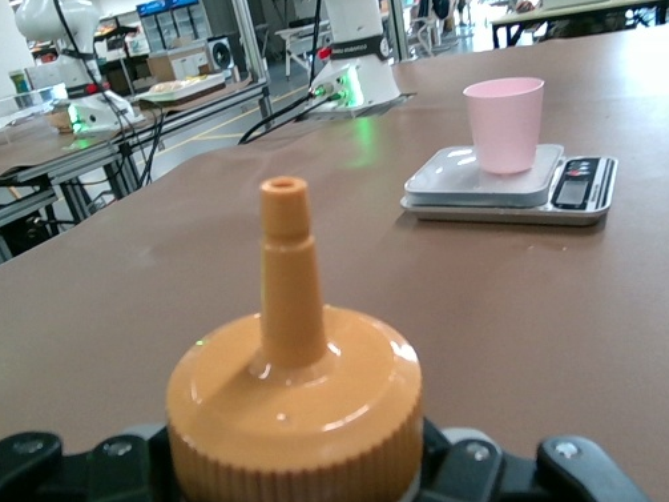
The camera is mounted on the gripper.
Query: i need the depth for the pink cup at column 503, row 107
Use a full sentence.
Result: Seen from the camera, the pink cup at column 503, row 107 lies at a depth of 0.480 metres.
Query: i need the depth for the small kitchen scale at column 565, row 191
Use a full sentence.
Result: Seen from the camera, the small kitchen scale at column 565, row 191 lies at a depth of 0.497 metres.
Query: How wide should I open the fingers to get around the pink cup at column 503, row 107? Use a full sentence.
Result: The estimated width of the pink cup at column 503, row 107 is 0.064 metres.
